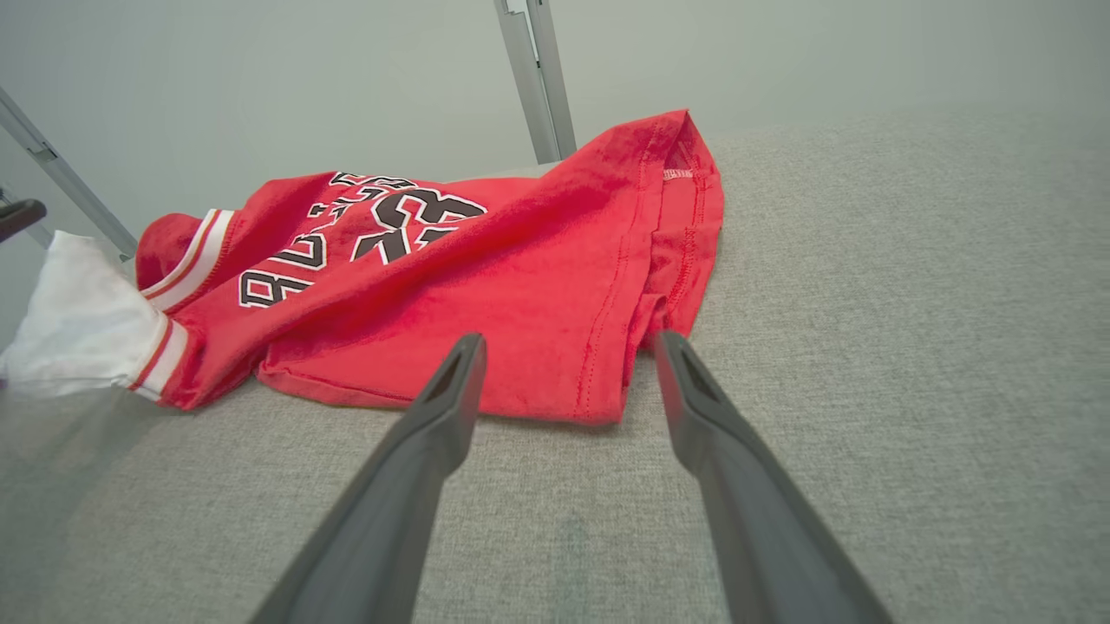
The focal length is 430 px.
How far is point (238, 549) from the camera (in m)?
0.171
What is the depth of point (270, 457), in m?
0.199
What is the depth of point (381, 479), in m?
0.068
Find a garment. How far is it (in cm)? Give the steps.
Pixel: (317, 289)
Opposite edges: (147, 352), (714, 254)
Apparent span = √((714 − 147)² + (352 − 254)²) = 575 px
Physical span ≈ 31.2 cm
Depth = focal length × physical span ÷ apparent span = 430 × 31.2 ÷ 575 = 23.3 cm
